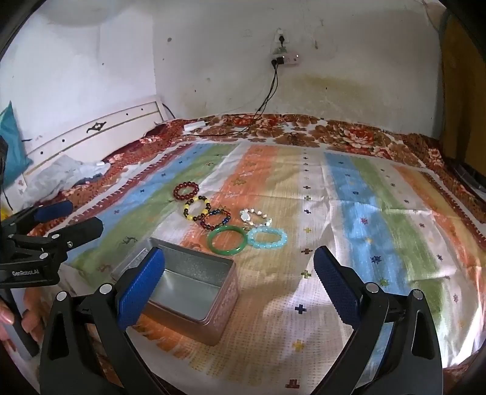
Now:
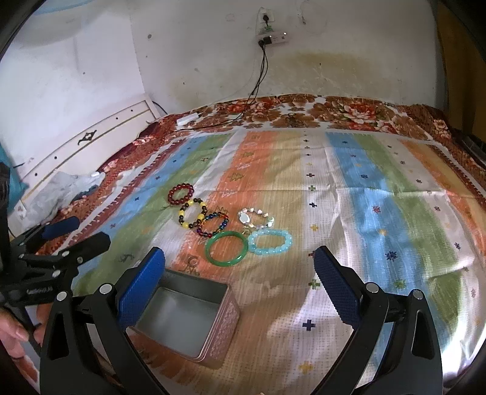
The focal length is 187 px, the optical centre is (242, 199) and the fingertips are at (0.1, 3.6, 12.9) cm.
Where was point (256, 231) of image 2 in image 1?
[255, 228]
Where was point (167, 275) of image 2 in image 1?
[173, 254]
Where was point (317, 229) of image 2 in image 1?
[310, 232]
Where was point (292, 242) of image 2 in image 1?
[287, 240]
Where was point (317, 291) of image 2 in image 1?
[309, 280]
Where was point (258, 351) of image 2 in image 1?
[254, 328]
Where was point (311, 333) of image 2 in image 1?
[303, 315]
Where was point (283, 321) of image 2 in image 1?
[278, 303]
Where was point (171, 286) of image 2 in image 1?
[174, 267]
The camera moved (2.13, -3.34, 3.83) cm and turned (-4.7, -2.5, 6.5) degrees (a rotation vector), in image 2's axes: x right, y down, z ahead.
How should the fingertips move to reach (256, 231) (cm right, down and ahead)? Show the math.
Same point in image 1: (255, 228)
Lens distortion: small
Corrected for the turn = (255, 228) rotated by (4.7, 2.5, -6.5) degrees = (265, 210)
Parallax in y = 210 − 231 = -21 px
Pixels from centre = 210 − 199 = 11 px
Depth = (focal length × move down − pixels from centre × move ahead) ÷ parallax = (187 × (-3.34) − 11 × 3.83) ÷ (-21) = (-624.58 − 42.13) ÷ (-21) = -666.71 ÷ (-21) = 31.7 cm
Right of the camera = (x − centre x) × depth ÷ focal length = (256 − 242) × 31.7 ÷ 187 = 2.4 cm
Down from the camera = (y − centre y) × depth ÷ focal length = (231 − 199) × 31.7 ÷ 187 = 5.4 cm
From the fingertips = (right, down, depth) − fingertips = (2.4, 5.4, 31.7) − (0.1, 3.6, 12.9) = (2.3, 1.8, 18.8) cm
Is that point where the fingertips would close? no
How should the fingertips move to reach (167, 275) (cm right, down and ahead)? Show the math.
Same point in image 1: (173, 254)
Lens distortion: too large to triangulate
Depth by eye ≈ 22.3 cm
Right of the camera ≈ -10.1 cm
Down from the camera ≈ 10.3 cm
From the fingertips = (right, down, depth) − fingertips = (-10.1, 10.3, 22.3) − (0.1, 3.6, 12.9) = (-10.2, 6.7, 9.4) cm
Is that point where the fingertips would close? no
